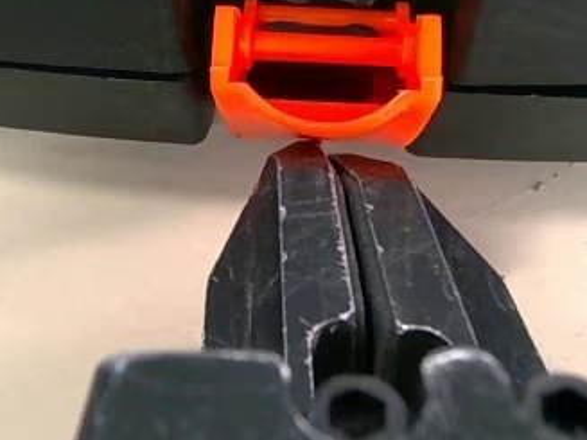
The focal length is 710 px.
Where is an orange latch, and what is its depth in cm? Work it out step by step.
Pixel: (377, 76)
Endpoints: (210, 66), (440, 75)
Size in the image = sqrt((440 - 210)^2 + (75 - 66)^2) = 230 px
True size ≈ 2.8 cm
Depth = focal length * true size / size in the image = 710 * 2.8 / 230 = 8.6 cm
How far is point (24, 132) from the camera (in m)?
0.135
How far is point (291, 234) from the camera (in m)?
0.071
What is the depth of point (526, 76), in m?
0.092
